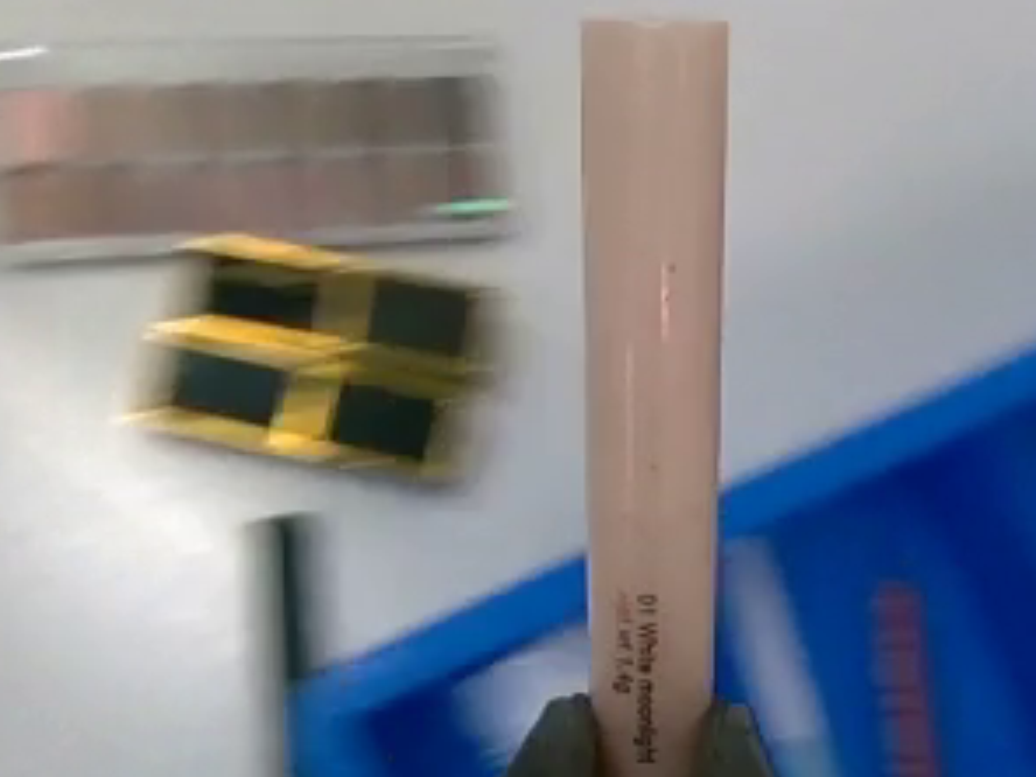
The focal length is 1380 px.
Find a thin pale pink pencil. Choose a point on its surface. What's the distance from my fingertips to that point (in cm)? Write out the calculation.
Where the fingertips would meet: at (652, 733), depth: about 14.9 cm
Thin pale pink pencil: at (656, 78), depth: about 11.2 cm
Ahead = object depth - fingertip depth = 11.2 - 14.9 = -3.7 cm
Right of the fingertips: about 0.2 cm
Down from the fingertips: about -5.8 cm
Total distance = sqrt(ahead^2 + right^2 + down^2) = sqrt((-3.7)^2 + 0.2^2 + (-5.8)^2) = 6.9 cm
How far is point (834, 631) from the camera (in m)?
0.375
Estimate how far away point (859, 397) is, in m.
0.386
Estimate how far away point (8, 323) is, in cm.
33.3
